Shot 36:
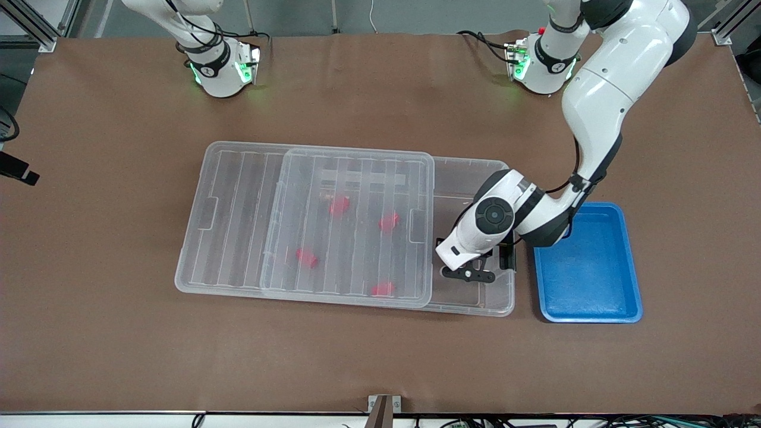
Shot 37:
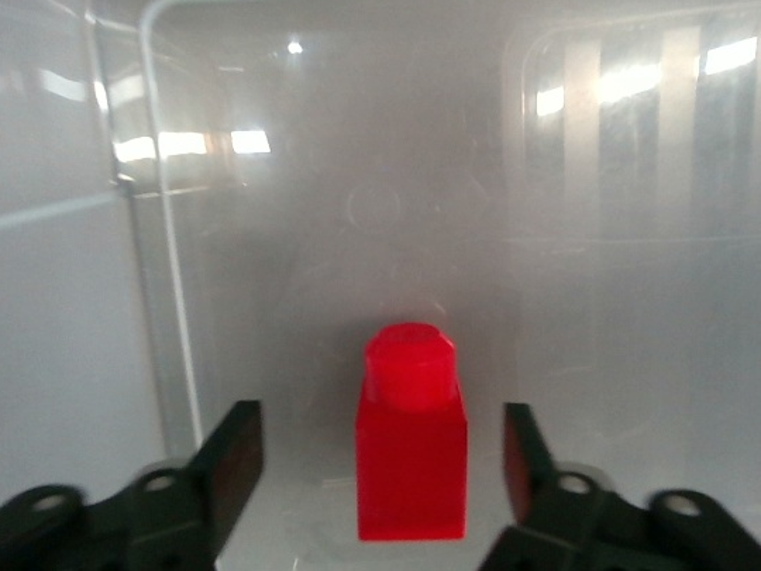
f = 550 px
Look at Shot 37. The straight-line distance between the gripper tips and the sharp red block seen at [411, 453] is 18 mm.
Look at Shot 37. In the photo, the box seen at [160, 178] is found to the left of the gripper.
